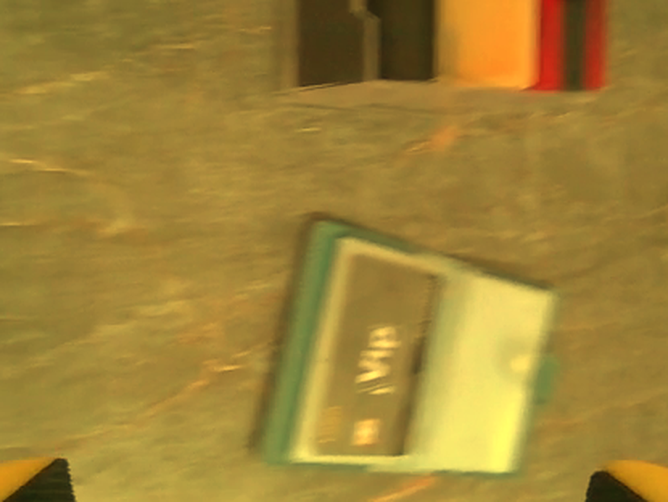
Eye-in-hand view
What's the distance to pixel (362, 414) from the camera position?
roughly 276 millimetres
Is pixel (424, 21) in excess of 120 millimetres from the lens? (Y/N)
Y
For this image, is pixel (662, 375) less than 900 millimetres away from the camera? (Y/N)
Y
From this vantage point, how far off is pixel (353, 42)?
roughly 234 millimetres
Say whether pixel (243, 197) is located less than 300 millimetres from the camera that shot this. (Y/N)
Y
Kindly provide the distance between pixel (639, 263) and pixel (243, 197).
roughly 265 millimetres
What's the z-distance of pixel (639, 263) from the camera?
roughly 392 millimetres
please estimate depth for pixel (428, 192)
roughly 303 millimetres
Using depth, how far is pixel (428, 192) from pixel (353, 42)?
roughly 93 millimetres
